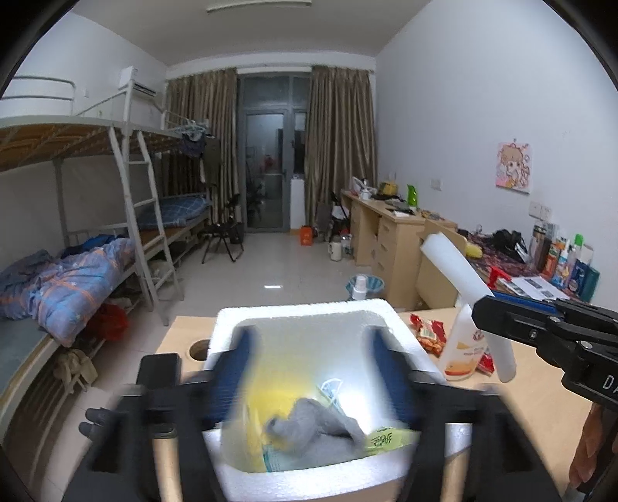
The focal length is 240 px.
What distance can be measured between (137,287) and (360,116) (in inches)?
142.77

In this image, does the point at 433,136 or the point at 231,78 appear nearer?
the point at 433,136

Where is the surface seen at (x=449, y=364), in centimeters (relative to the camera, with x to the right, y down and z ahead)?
(21.6, 14.9, 30.4)

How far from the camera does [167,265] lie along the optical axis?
6.085 ft

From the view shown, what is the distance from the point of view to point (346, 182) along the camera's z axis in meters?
3.410

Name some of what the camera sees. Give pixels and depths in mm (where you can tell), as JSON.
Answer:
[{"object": "white foam box", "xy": [301, 321], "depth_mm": 224}, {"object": "grey cloth", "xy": [321, 425]}, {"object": "black phone", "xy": [158, 367], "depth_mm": 308}]

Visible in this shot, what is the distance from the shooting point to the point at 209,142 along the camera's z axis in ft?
8.736

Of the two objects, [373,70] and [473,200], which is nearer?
[473,200]

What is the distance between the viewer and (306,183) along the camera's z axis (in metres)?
3.367

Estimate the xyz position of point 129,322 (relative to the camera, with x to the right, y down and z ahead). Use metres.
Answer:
(-1.444, 0.425, 1.459)

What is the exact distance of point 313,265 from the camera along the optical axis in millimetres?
2618

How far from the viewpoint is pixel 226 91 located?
2663 millimetres

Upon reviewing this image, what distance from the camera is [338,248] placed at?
2.741 meters

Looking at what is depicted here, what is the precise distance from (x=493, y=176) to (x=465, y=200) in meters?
0.355

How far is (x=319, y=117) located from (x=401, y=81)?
1.355 metres

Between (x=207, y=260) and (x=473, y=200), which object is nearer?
(x=473, y=200)

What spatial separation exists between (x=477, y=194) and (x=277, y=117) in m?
3.045

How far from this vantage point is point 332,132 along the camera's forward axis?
10.171ft
